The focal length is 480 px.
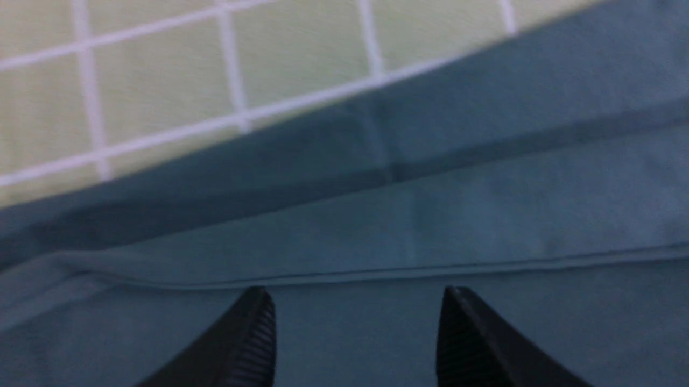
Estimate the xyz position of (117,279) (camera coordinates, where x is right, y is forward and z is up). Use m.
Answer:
(-0.072, 0.153, -0.025)

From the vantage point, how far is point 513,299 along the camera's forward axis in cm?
15.7

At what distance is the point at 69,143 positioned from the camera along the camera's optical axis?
0.155 m

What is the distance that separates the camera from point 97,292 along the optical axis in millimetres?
152

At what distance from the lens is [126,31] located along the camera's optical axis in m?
0.158

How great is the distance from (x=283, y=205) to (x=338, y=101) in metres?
0.038

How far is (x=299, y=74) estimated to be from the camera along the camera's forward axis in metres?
0.160

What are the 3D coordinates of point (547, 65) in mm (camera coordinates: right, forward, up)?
(66, 160, 44)

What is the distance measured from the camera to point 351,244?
0.155 meters

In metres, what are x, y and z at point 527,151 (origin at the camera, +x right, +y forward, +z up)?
(0.058, 0.155, 0.016)

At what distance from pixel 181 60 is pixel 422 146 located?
0.083 meters

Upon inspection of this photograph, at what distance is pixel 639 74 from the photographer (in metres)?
0.158

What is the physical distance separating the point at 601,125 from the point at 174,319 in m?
0.149

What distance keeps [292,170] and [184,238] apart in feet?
0.133

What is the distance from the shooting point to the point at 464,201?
0.510 feet

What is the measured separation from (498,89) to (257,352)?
113 mm

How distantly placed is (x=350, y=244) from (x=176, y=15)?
94 millimetres

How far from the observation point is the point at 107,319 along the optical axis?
5.98 inches
